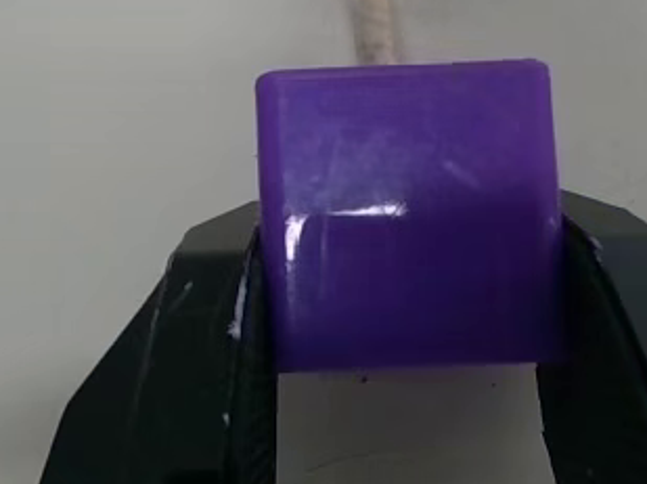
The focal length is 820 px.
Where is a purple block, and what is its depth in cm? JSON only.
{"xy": [409, 181], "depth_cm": 7.9}
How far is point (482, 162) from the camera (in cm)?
7.9
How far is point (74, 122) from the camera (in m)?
0.108
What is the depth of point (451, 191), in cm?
7.8
